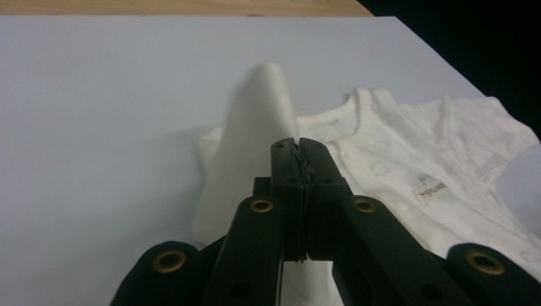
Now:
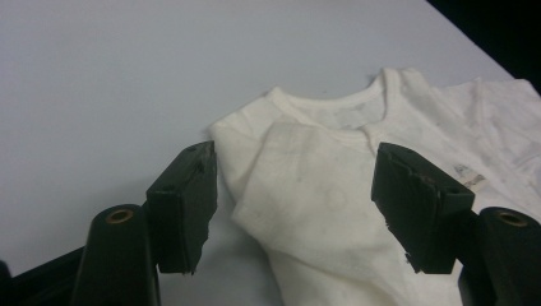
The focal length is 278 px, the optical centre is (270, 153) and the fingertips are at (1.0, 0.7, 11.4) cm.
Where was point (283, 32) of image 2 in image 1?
[268, 56]
